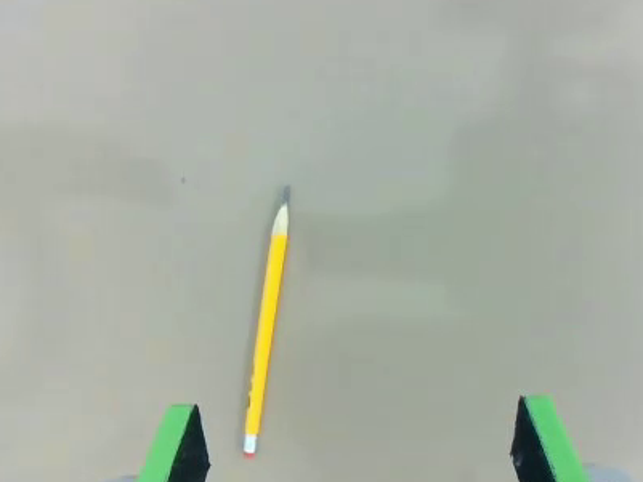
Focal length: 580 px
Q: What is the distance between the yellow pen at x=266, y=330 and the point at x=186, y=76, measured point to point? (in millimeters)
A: 135 millimeters
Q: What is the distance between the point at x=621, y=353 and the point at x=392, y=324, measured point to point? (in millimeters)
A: 135 millimeters
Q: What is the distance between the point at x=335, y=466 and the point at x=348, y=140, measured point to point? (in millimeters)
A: 188 millimeters
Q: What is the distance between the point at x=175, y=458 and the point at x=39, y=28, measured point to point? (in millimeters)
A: 233 millimeters
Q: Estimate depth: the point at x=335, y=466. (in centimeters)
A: 32.4 centimeters
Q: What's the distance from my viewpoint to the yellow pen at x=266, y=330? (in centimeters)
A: 29.9 centimeters
